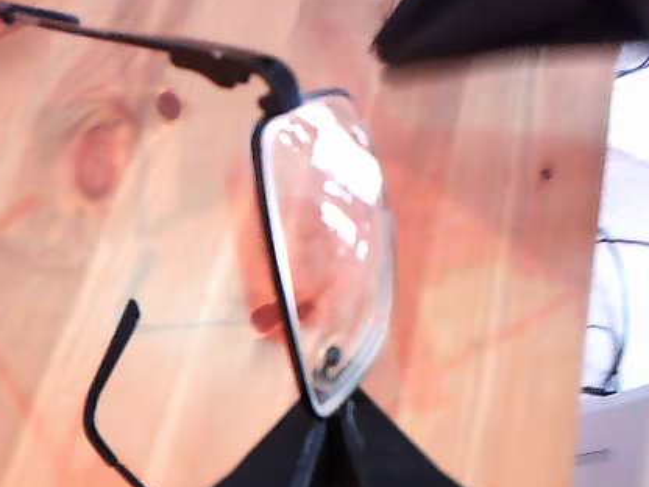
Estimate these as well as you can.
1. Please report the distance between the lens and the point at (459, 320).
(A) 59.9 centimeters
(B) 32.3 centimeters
(B) 32.3 centimeters
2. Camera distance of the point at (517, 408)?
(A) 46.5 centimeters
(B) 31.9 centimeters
(B) 31.9 centimeters
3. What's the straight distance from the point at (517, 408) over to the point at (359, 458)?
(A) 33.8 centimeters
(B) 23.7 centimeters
(B) 23.7 centimeters
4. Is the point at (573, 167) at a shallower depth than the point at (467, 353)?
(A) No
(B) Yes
(A) No
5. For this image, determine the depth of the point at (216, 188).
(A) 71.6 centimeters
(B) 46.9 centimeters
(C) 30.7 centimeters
(C) 30.7 centimeters
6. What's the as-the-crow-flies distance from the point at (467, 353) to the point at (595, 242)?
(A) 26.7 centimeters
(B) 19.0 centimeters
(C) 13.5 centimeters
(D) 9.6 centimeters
(D) 9.6 centimeters
